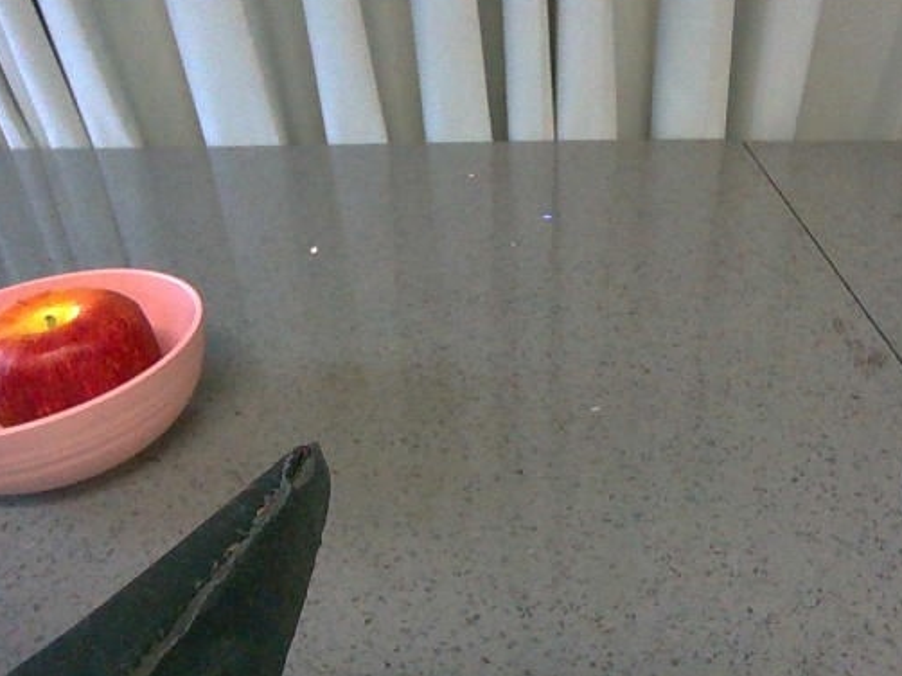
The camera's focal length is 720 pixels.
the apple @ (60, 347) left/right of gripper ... left
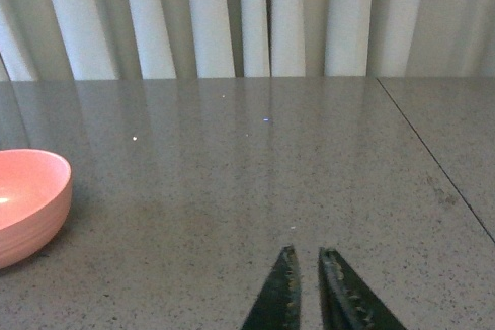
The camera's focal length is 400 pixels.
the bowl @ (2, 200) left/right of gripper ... left
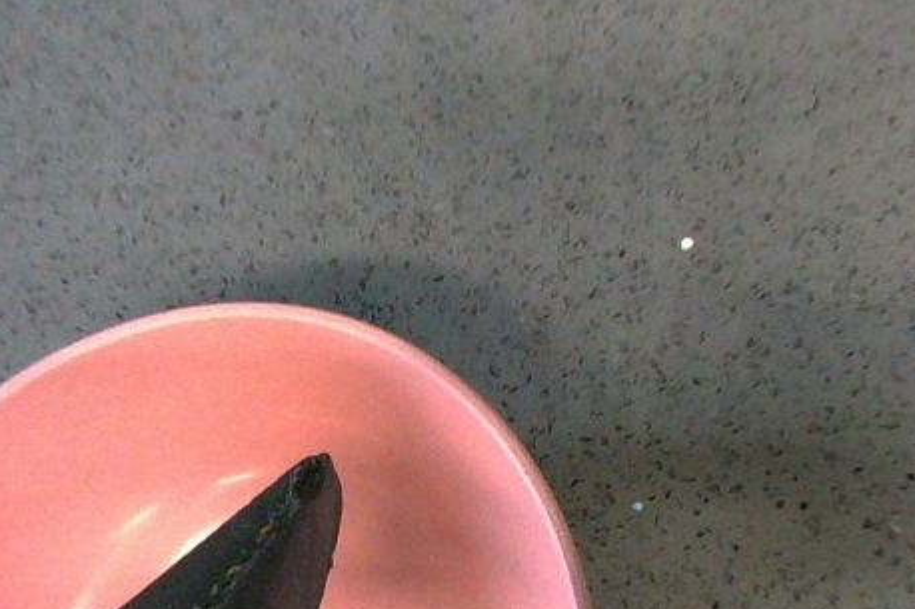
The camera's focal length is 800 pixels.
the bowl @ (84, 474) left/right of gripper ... left
